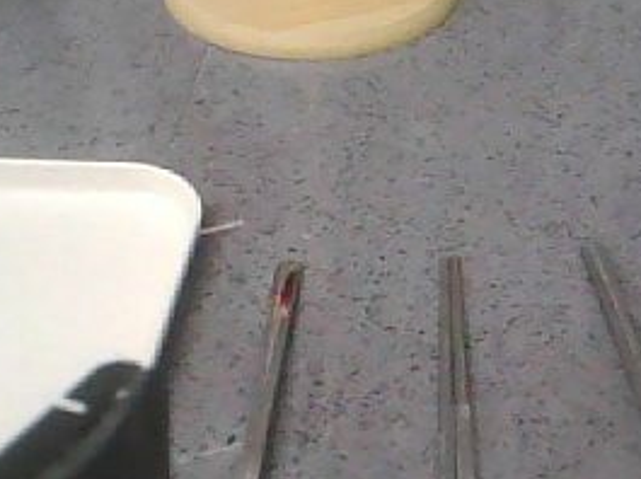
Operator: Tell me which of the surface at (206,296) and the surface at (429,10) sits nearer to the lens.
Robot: the surface at (206,296)
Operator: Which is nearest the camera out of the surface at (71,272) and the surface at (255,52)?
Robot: the surface at (71,272)
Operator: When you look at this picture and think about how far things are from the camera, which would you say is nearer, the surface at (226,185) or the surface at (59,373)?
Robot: the surface at (59,373)
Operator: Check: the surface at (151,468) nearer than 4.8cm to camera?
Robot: no
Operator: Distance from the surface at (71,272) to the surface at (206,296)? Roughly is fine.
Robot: 5cm
